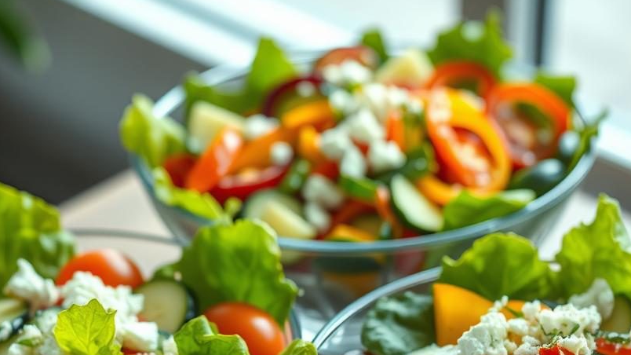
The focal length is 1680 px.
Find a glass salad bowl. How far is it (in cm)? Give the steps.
Position in the image: (356, 260)
Edge pixels: (147, 192), (539, 241)
Span in pixels = √((539 - 147)² + (241 - 192)²) = 395 px
True span ≈ 16.2 cm
Distance = focal length · true span / span in pixels = 1680 · 16.2 / 395 = 68.9 cm
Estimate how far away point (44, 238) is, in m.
0.70
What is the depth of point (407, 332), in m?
0.63
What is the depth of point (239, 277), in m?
0.67
